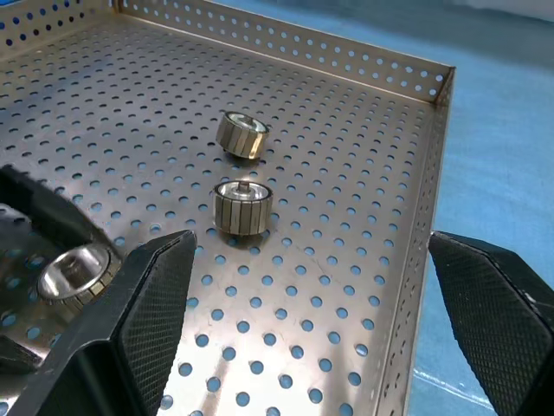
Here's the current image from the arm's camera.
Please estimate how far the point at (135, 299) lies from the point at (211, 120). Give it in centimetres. 24.5 centimetres
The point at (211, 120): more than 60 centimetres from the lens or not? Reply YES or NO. NO
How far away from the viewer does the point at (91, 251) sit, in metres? 0.153 metres
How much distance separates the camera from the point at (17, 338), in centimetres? 15.9 centimetres
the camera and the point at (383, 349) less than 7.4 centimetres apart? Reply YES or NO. NO
